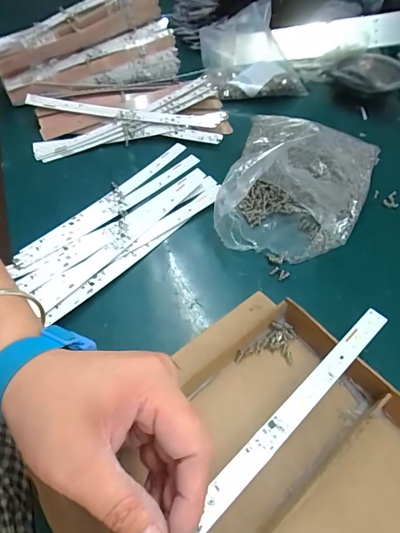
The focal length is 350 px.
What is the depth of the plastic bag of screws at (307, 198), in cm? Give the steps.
Edge pixels: (323, 124), (272, 261)
Actual size ≈ 18.9 cm
Size in the image = √((323 − 272)² + (261 − 124)²) = 146 px
Depth = focal length × actual size / size in the image = 350 × 18.9 / 146 = 45.3 cm
